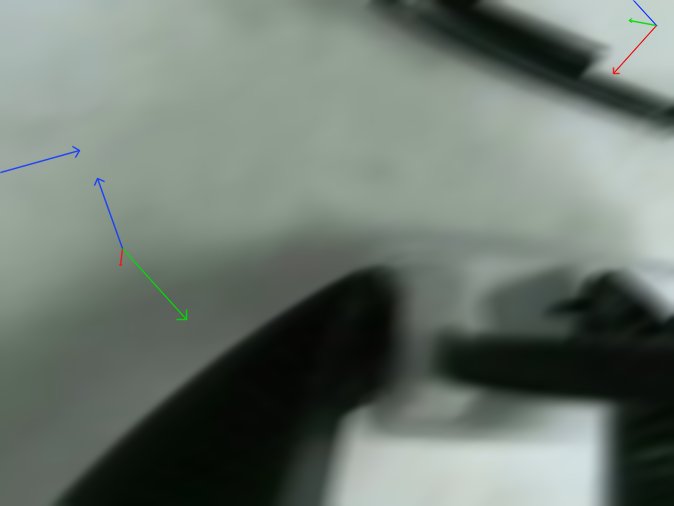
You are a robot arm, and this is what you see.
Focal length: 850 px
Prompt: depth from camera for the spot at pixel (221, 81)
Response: 143 mm

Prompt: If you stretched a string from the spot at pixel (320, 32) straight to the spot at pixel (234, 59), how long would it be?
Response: 15 mm

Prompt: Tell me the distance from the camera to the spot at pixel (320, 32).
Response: 143 mm

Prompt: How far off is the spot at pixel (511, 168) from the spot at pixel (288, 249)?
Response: 40 mm

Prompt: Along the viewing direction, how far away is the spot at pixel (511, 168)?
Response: 142 mm

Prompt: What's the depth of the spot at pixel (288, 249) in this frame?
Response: 143 mm

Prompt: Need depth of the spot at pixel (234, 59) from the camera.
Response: 143 mm

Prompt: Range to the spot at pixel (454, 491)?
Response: 142 mm

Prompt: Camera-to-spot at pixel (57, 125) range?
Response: 143 mm

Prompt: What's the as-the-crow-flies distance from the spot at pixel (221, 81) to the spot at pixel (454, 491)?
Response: 78 mm

